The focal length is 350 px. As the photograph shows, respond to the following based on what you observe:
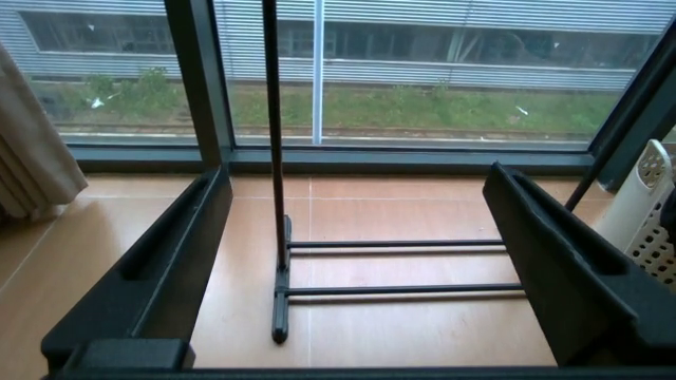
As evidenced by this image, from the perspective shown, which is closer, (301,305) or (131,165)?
(301,305)

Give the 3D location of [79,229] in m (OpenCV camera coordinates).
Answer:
(-0.801, 0.129, 1.069)

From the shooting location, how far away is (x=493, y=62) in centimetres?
115.9

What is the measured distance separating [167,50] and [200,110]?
0.780ft

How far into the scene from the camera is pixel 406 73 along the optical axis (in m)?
1.160

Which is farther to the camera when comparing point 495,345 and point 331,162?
point 331,162

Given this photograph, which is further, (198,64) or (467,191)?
(467,191)

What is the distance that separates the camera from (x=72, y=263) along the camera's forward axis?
975 millimetres

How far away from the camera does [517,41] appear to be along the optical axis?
1.119 meters

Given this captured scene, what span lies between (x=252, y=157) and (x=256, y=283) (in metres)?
0.526

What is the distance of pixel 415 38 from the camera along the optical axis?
3.572 feet

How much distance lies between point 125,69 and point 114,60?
3.5cm

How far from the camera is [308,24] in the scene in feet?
3.411

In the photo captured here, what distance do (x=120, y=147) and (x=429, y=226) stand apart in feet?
3.784

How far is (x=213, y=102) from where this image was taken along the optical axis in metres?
1.032

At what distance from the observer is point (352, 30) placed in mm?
1058

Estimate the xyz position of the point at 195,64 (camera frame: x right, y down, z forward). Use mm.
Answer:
(-373, -331, 918)

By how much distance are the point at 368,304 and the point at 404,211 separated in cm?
42.4

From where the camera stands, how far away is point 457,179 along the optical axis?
1366 mm

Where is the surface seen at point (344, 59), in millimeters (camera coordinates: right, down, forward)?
(30, -417, 1114)

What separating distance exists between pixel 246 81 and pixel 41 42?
601 mm
